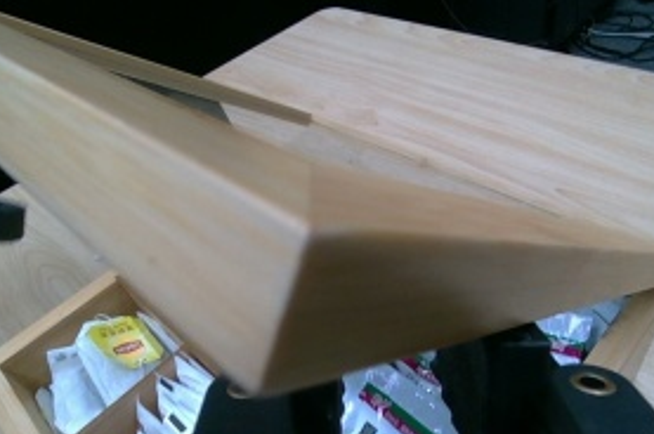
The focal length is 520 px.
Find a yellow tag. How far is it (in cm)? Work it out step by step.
Location: (126, 340)
Edges: (110, 357), (142, 325)
Size in the image = √((142 - 110)² + (357 - 325)²) = 45 px
Real size ≈ 2.2 cm
Distance = focal length · real size / size in the image = 520 · 2.2 / 45 = 25.4 cm
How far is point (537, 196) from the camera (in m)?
0.360
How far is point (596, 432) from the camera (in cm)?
6.1
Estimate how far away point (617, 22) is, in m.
1.833
